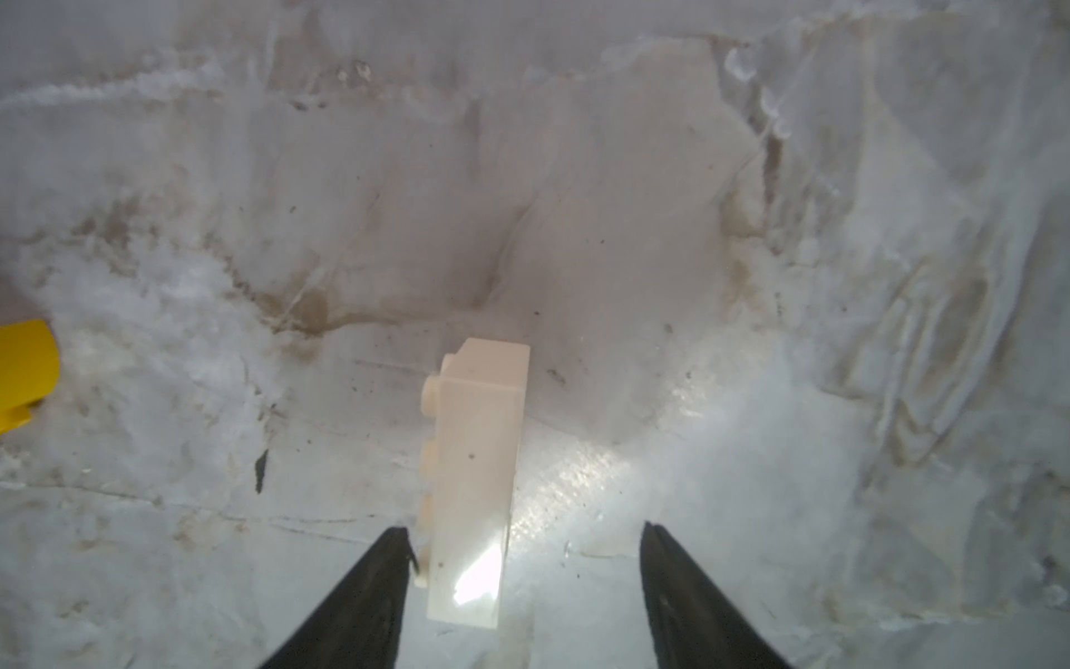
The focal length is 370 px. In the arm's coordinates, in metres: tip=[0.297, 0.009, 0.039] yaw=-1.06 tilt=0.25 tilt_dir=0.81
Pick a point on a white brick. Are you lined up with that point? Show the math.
White brick: pixel (472, 480)
Spot straight below the gripper: (536, 477)
Offset right in the image ≈ -0.013 m
Offset up in the image ≈ 0.019 m
Image right, in the arm's axes = (cos(yaw), sin(yaw)) = (cos(-1.06), sin(-1.06)) = (0.489, -0.872)
Image up, in the arm's axes = (-sin(yaw), cos(yaw)) = (0.872, 0.489)
Move = offset right × image right + offset up × image up = -0.013 × (0.489, -0.872) + 0.019 × (0.872, 0.489) = (0.010, 0.021) m
Goal = tip + move = (0.297, 0.009) + (0.010, 0.021) = (0.307, 0.030) m
Distance to move = √(0.010² + 0.021²) = 0.023 m
Lined up (within 0.02 m)? 0.023 ≥ 0.02, so no
